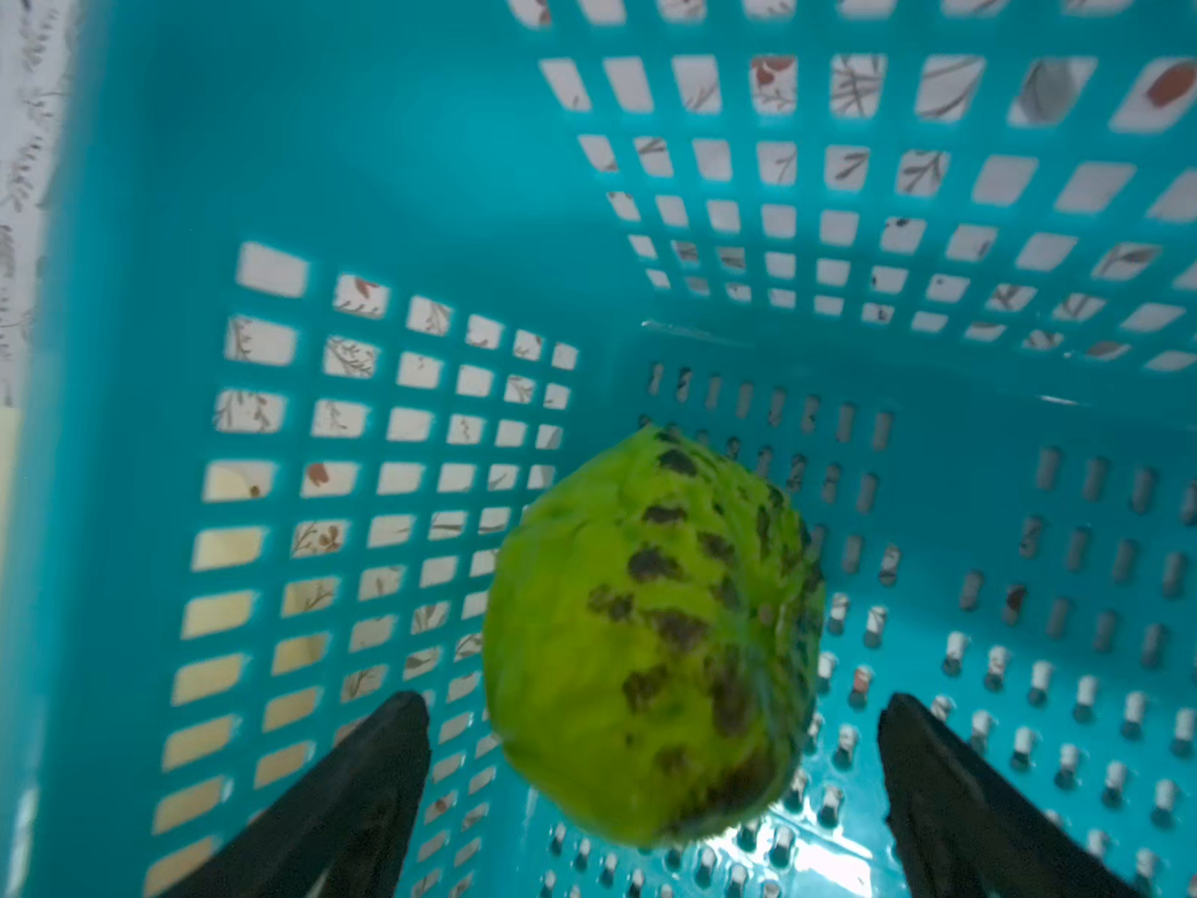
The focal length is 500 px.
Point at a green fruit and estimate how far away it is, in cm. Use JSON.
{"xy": [653, 637], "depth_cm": 7.5}
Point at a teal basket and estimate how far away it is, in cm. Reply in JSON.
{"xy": [408, 156], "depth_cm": 8.5}
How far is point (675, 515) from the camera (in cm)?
8.5
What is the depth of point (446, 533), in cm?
11.6
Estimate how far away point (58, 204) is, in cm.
6.2
